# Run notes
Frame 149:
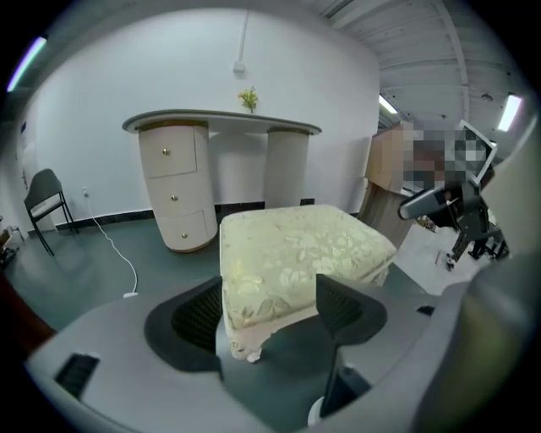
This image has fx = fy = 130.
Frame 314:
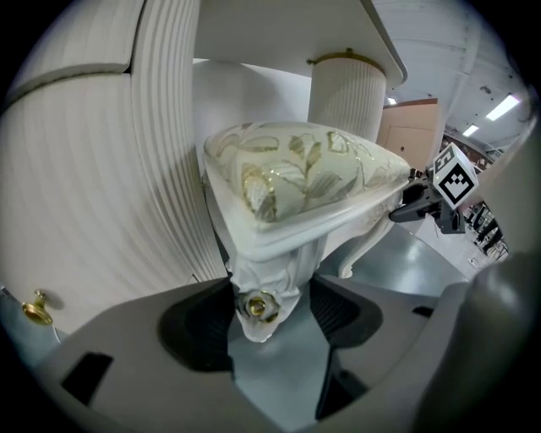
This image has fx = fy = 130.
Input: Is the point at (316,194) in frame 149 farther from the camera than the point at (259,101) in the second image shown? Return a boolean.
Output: true
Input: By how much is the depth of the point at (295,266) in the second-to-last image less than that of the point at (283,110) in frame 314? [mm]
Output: 441
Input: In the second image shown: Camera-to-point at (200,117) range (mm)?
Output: 423
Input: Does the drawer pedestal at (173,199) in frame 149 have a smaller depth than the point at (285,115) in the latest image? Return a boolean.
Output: true
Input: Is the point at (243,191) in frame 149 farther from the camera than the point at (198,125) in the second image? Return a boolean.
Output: true
